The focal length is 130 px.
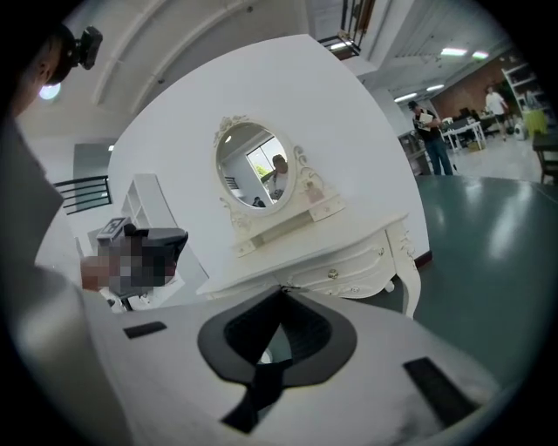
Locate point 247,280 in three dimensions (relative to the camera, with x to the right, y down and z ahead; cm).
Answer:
(-13.0, 23.8, 48.7)

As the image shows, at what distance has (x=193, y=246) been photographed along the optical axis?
3.766ft

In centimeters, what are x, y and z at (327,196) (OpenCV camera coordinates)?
(23.8, -12.4, 63.2)

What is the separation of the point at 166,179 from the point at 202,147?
58.1 centimetres

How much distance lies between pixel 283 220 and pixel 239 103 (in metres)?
0.823

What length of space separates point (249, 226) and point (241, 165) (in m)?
0.424

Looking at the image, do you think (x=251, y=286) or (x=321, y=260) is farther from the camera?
(x=251, y=286)

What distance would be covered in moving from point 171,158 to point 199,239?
804 millimetres

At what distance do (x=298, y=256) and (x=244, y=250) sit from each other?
47.7cm

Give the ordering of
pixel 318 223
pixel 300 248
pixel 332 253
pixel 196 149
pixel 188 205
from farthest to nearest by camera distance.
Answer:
1. pixel 188 205
2. pixel 196 149
3. pixel 318 223
4. pixel 300 248
5. pixel 332 253

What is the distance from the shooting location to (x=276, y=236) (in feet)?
2.621

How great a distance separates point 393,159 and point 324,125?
0.460 meters

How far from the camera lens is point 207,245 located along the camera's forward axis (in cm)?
107.2

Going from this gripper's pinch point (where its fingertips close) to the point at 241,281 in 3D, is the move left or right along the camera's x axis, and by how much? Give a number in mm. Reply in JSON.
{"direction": "left", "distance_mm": 145}

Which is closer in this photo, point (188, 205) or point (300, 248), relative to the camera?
point (300, 248)

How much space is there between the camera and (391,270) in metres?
0.349

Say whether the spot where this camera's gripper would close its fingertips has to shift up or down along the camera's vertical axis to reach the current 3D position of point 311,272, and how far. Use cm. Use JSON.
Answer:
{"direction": "down", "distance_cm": 11.6}

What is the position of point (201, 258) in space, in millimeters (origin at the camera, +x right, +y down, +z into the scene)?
(-769, 368, 1157)

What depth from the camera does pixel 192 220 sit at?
1041 millimetres

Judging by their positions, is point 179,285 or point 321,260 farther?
point 179,285

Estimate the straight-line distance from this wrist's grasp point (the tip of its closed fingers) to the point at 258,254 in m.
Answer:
0.594

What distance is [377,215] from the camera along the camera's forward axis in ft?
1.212

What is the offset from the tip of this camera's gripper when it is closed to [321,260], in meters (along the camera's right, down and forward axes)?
(0.133, 0.069, 0.276)

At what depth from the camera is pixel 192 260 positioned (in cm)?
113.0

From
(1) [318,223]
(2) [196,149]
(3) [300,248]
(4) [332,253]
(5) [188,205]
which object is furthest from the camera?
(5) [188,205]

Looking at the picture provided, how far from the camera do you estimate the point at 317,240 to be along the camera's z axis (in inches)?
17.69

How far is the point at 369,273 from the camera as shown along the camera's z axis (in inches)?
13.98
